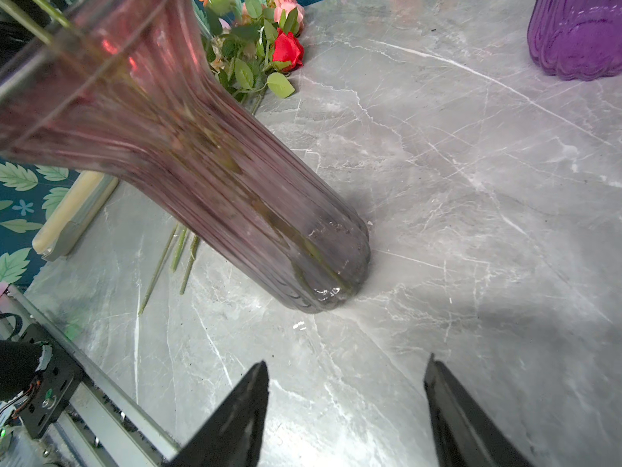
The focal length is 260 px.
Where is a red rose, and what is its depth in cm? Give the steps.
Location: (287, 47)
Opposite edges: (274, 49), (303, 54)
Apparent size = √((303 - 274)² + (54 - 49)²) = 29 px
Actual size ≈ 4.7 cm
Distance from the camera = focal length × actual size / apparent size = 260 × 4.7 / 29 = 42.1 cm
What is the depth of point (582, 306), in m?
0.17
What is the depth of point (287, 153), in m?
0.16
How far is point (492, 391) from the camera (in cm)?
16.9
